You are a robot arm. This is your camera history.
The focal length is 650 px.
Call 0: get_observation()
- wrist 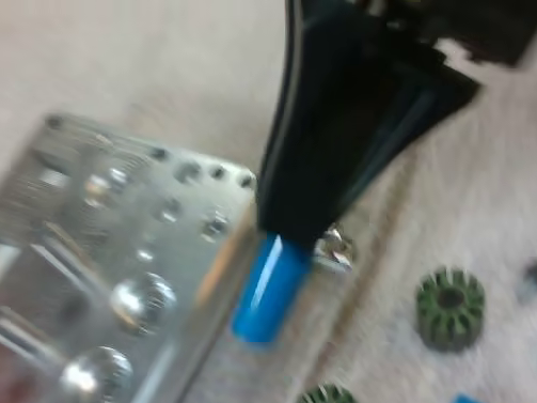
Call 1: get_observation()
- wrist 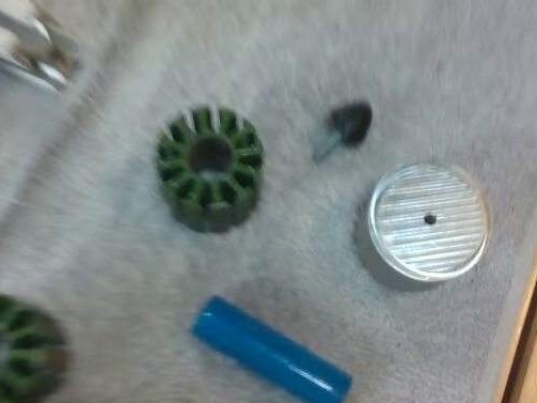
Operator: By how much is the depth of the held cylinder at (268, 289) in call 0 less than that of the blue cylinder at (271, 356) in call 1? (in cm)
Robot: 3.7
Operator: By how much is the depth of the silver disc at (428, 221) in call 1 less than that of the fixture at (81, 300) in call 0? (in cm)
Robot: 14.6
